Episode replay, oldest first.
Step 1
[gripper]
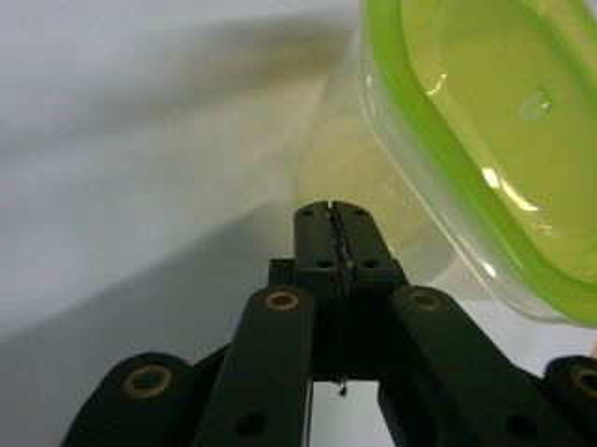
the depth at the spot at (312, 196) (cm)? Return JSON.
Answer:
{"result_cm": 13.6}
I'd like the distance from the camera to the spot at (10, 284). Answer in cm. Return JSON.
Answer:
{"result_cm": 8.4}
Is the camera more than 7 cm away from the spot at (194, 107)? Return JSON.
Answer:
{"result": true}
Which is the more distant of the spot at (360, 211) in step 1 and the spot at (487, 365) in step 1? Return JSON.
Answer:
{"result": "spot at (360, 211) in step 1"}
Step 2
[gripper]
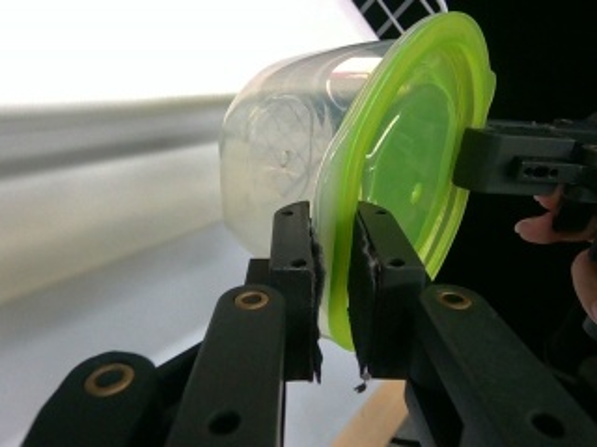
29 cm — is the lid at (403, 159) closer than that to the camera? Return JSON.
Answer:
{"result": true}
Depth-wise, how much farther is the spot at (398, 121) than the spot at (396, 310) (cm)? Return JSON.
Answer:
{"result_cm": 7.7}
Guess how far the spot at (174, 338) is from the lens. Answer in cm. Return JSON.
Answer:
{"result_cm": 32.0}
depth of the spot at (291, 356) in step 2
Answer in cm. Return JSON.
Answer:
{"result_cm": 8.0}
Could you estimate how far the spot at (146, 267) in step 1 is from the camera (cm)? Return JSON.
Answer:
{"result_cm": 9.9}
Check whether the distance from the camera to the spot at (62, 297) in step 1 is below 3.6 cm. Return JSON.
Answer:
{"result": false}
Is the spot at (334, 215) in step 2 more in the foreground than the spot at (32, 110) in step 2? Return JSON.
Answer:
{"result": true}
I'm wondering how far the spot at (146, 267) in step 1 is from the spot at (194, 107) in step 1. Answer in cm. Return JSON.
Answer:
{"result_cm": 5.1}
